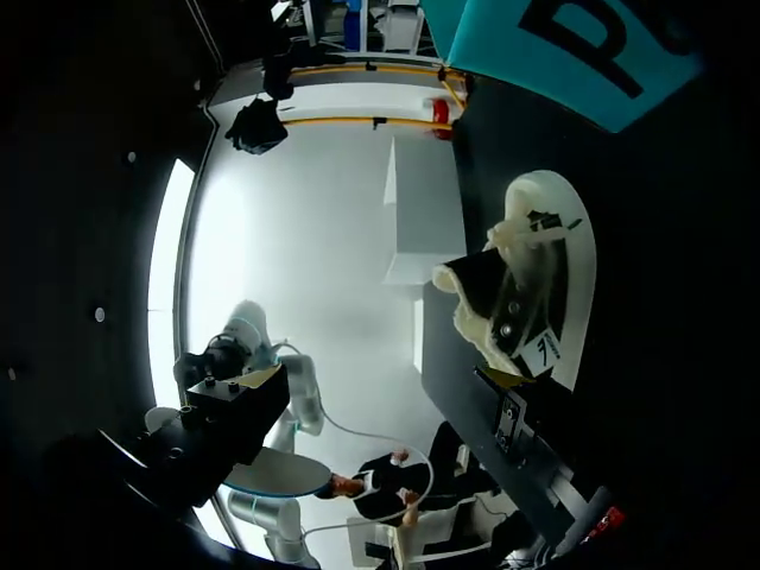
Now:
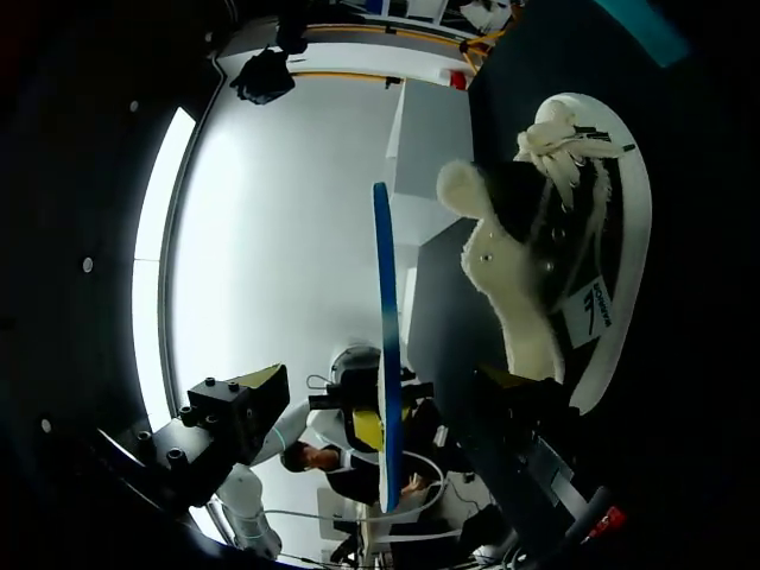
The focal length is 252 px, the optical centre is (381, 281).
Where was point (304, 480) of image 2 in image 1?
[333, 507]
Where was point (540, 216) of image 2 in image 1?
[500, 300]
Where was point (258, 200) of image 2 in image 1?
[264, 247]
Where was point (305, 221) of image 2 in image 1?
[312, 265]
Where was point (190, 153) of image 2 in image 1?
[192, 204]
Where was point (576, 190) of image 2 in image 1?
[528, 272]
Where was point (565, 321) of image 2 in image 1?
[524, 360]
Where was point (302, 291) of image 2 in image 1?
[315, 332]
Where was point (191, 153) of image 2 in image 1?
[193, 204]
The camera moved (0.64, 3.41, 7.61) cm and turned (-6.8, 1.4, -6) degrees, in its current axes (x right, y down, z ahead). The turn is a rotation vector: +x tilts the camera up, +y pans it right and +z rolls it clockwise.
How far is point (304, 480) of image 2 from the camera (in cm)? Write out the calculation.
Match in image 1: (333, 507)
Lens distortion: too large to triangulate
Estimated depth ≈ 159.8 cm
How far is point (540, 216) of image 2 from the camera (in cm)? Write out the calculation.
Match in image 1: (500, 300)
Lens distortion: too large to triangulate
Estimated depth ≈ 10.4 cm
